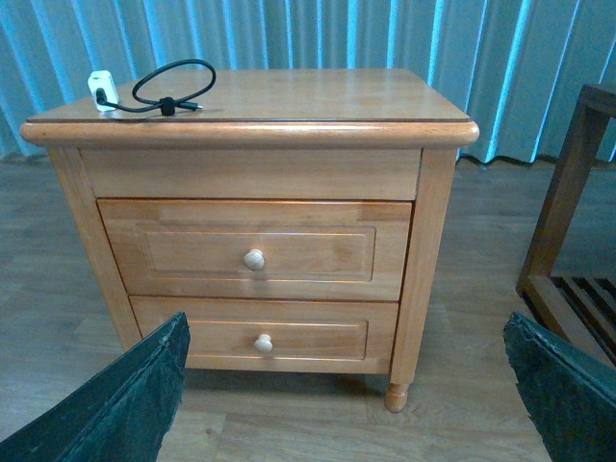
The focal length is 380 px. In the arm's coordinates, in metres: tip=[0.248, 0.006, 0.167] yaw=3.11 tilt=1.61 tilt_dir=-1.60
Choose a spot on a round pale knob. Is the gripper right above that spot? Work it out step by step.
Round pale knob: pixel (253, 259)
Where the gripper would land: below the picture
Error right in the picture ~ -0.082 m
Error up in the picture ~ 0.314 m
Picture right, in the arm's axes = (cos(yaw), sin(yaw)) = (cos(3.11), sin(3.11)) = (-1.000, 0.032)
Picture up, in the arm's axes = (-sin(yaw), cos(yaw)) = (-0.032, -1.000)
Move = error right * picture right + error up * picture up = -0.082 * (-1.000, 0.032) + 0.314 * (-0.032, -1.000) = (0.072, -0.317) m
New position = tip + move = (0.248, 0.006) + (0.072, -0.317) = (0.320, -0.311) m
Distance to move = sqrt(0.072**2 + (-0.317)**2) = 0.325 m
Lined up (within 0.02 m)? 0.325 >= 0.02, so no
